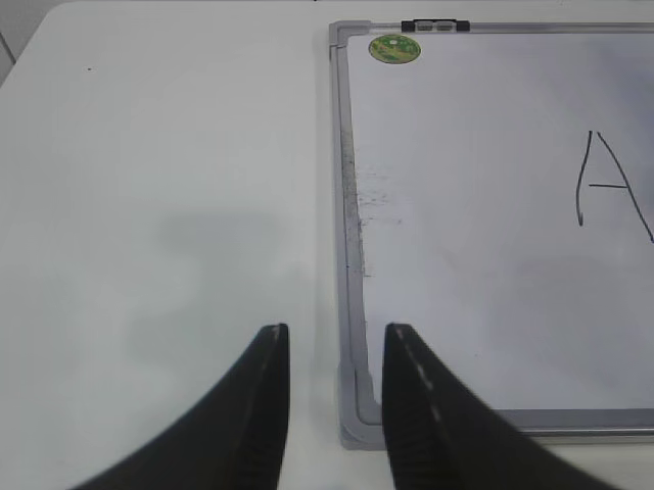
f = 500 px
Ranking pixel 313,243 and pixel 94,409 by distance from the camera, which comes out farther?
pixel 313,243
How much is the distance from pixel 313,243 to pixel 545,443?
194 mm
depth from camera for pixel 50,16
569 mm
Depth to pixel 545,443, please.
285 mm
